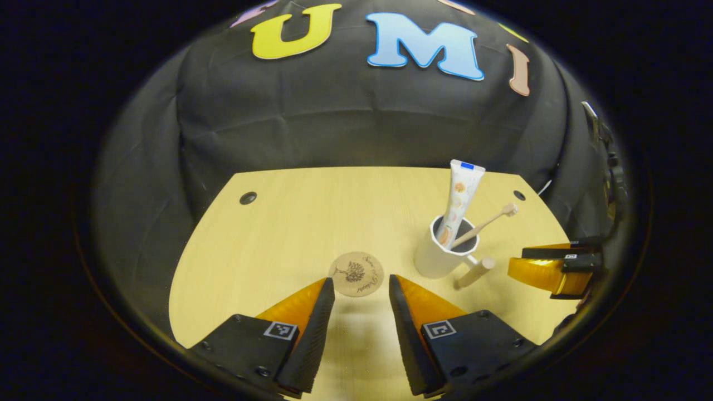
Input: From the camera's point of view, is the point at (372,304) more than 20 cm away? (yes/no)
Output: yes
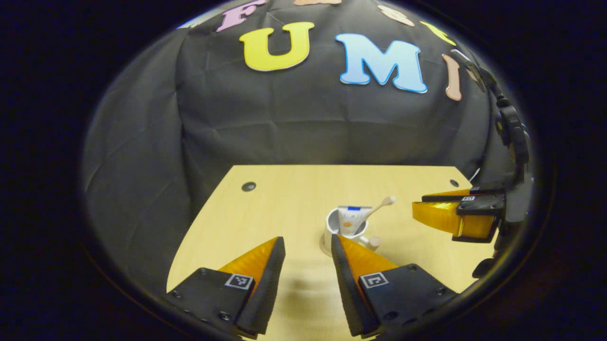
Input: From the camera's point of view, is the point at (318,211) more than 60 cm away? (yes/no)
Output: no
